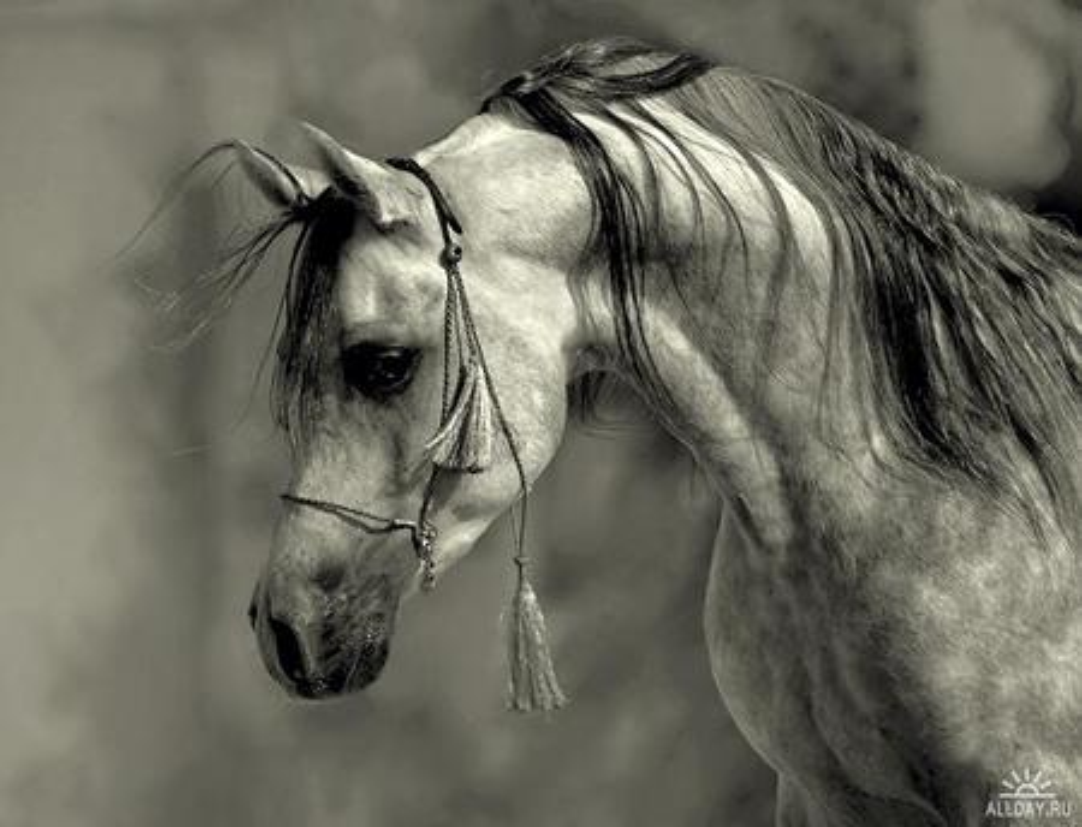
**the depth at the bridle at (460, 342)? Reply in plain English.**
That's 2.79 m.

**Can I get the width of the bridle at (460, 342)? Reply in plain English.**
Around 0.23 m across.

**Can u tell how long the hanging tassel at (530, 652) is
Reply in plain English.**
Roughly 0.16 m at its longest.

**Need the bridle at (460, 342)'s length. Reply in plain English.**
It comes to about 0.40 m.

